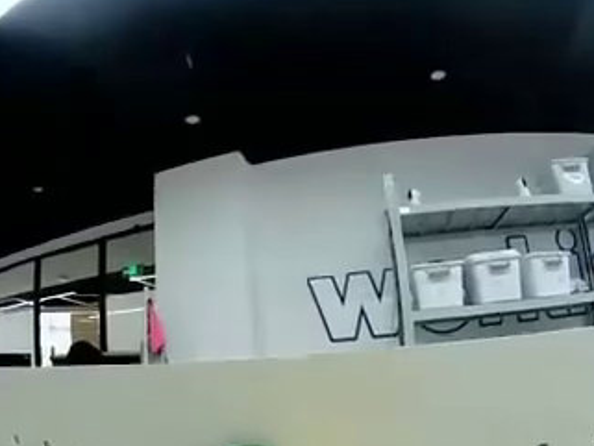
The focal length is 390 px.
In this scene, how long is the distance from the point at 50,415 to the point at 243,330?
2.43 metres

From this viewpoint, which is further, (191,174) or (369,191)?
(191,174)

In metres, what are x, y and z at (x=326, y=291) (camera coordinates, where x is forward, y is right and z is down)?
(2.573, 0.199, 0.449)

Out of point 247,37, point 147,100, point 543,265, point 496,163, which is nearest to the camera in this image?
point 543,265

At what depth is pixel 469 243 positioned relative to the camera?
2.46 metres

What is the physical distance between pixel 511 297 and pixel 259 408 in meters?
2.06

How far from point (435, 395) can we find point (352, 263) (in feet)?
8.28

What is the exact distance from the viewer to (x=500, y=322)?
7.253ft

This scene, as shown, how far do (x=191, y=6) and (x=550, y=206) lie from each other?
2262 mm

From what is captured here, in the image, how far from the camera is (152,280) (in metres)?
3.34

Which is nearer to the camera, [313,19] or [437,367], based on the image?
[437,367]

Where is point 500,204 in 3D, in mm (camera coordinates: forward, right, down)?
(2034, 1159, -164)

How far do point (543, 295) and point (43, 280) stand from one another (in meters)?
4.55

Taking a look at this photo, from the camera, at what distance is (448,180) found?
266.1cm

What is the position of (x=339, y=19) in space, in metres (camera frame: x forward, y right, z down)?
(1.952, 0.264, -1.137)

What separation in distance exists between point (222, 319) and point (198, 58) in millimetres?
1682

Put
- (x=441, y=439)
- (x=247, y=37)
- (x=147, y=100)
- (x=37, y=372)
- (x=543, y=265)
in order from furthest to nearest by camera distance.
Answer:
(x=147, y=100)
(x=247, y=37)
(x=543, y=265)
(x=37, y=372)
(x=441, y=439)

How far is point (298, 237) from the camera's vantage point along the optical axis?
107.28 inches

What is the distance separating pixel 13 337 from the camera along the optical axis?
3542 mm

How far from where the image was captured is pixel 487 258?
1.86 meters

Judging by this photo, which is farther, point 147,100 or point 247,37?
point 147,100

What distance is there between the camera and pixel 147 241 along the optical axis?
3494mm

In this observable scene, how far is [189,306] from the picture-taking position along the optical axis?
8.458 ft
